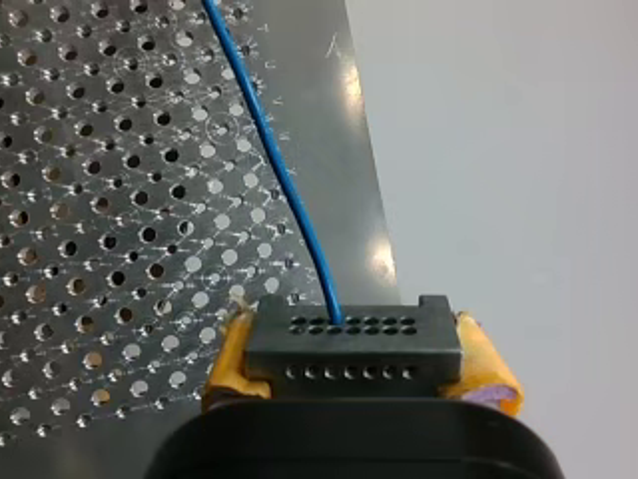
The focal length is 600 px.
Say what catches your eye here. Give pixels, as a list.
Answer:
- black connector (351, 346)

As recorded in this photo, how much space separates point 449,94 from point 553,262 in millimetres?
130

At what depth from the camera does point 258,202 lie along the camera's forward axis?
33.6cm

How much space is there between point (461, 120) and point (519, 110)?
4.3 centimetres

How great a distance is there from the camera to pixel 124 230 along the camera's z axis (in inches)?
12.76

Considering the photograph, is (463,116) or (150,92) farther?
(463,116)

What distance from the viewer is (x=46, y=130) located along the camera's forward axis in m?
0.320

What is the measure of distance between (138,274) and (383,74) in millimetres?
185

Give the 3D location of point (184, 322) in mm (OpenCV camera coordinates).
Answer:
(-73, 45, 329)

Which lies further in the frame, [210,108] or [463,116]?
[463,116]

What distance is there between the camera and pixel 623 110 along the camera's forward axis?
0.401m

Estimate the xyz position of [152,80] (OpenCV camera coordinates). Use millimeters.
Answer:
(-90, -85, 332)

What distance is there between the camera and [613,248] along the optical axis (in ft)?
1.310

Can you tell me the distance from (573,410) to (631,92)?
0.713 feet

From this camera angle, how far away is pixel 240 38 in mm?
336

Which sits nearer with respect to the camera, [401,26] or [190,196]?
[190,196]

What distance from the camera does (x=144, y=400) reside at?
1.063 ft

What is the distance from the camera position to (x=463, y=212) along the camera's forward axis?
1.245 ft
